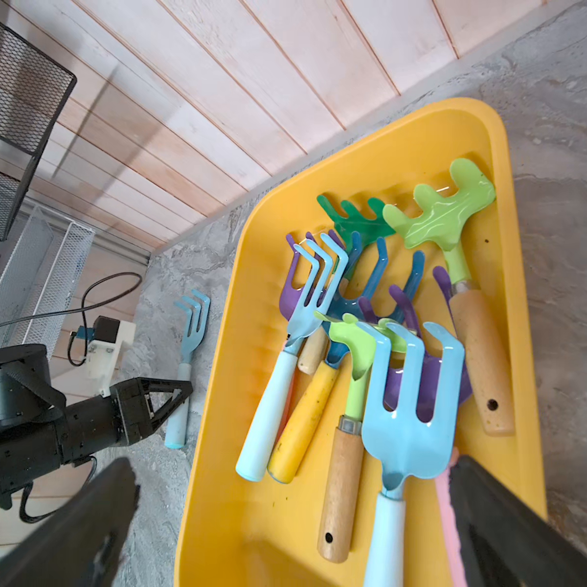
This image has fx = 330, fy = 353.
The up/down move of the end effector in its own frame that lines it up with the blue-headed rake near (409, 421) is 7.6 cm down.
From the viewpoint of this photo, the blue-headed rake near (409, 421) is 20.9 cm away.
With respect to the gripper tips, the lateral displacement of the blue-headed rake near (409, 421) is 7.1 cm to the right.
